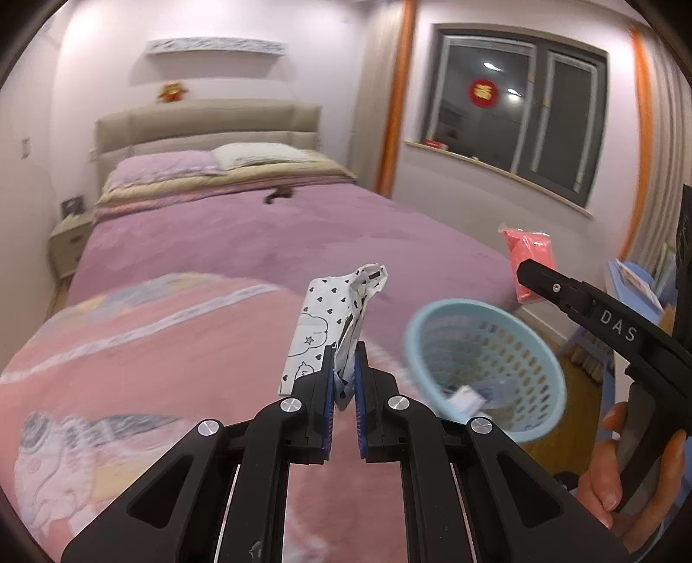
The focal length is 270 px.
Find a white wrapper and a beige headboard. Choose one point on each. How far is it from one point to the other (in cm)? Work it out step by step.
White wrapper: pixel (335, 303), depth ≈ 16.1 cm
Beige headboard: pixel (195, 124), depth ≈ 143.0 cm
Gap in the image plane ≈ 160.6 cm
Depth gap = 143.0 - 16.1 = 126.9 cm
Distance = √(gap in the image plane² + depth gap²) = √(160.6² + 126.9²) = 204.7 cm
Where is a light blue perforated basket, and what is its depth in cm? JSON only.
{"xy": [459, 343], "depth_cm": 45.6}
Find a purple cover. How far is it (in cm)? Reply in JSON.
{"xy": [332, 229], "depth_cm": 105.7}
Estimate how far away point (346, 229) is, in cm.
106.7
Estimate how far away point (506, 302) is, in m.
0.930
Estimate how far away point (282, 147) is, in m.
1.667
